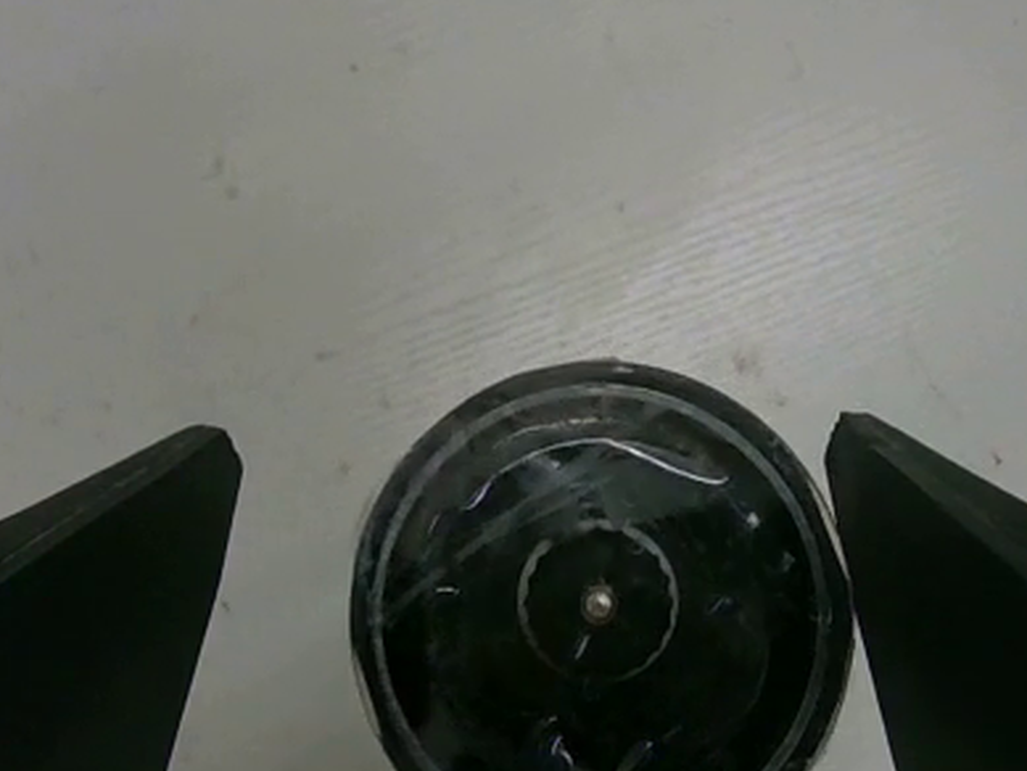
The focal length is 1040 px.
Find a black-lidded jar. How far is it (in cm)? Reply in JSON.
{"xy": [603, 619], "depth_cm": 12.6}
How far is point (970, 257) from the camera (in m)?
0.27
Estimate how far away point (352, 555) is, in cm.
26.1
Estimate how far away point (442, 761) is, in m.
0.12
